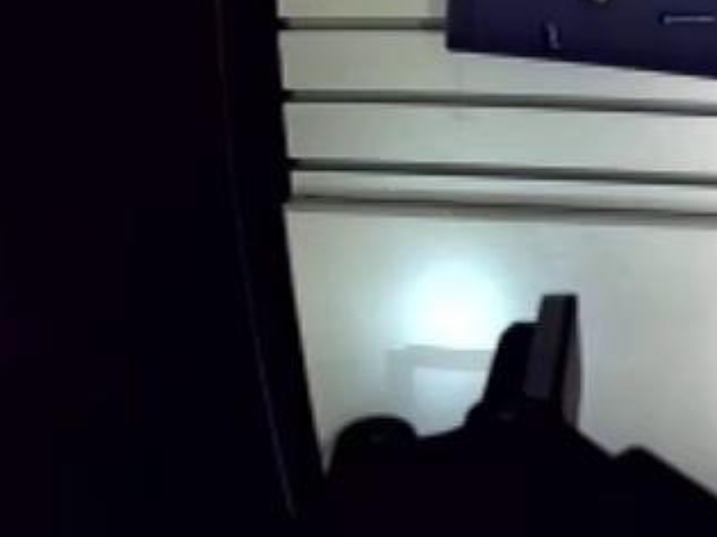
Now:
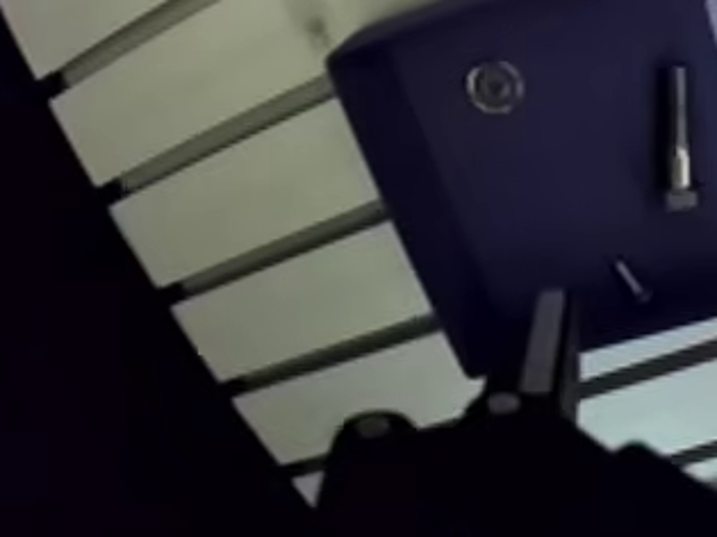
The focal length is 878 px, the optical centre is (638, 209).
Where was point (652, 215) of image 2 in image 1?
[579, 0]
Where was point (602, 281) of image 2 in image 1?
[535, 32]
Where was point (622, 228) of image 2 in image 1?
[559, 6]
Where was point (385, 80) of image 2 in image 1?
out of view
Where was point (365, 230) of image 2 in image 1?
out of view
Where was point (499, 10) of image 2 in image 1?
out of view
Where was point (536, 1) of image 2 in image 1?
out of view
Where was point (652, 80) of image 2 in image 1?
out of view
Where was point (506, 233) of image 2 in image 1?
out of view
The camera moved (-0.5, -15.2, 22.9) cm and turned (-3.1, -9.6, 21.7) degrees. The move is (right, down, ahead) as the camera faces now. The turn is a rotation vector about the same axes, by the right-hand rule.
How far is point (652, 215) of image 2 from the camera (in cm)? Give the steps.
Same point in image 1: (579, 0)
Lens distortion: small
Without the rotation = (579, 0) rotated by (3.1, 9.6, -21.7) degrees = (640, -39)
Parallax in y = -39 - 215 = -254 px
Pixels from centre = -39 - 209 = -248 px
Depth = (focal length * move down - pixels from centre * move ahead) / parallax = (878 * (-15.2) - (-248) * 22.9) / (-254) = (-13345.6 - (-5679.2)) / (-254) = -7666.4 / (-254) = 30.2 cm
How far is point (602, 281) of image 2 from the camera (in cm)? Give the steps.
Same point in image 1: (535, 32)
Lens distortion: small
Without the rotation = (535, 32) rotated by (3.1, 9.6, -21.7) degrees = (612, 9)
Parallax in y = 9 - 281 = -272 px
Pixels from centre = 9 - 209 = -200 px
Depth = (focal length * move down - pixels from centre * move ahead) / parallax = (878 * (-15.2) - (-200) * 22.9) / (-272) = (-13345.6 - (-4580)) / (-272) = -8765.6 / (-272) = 32.2 cm
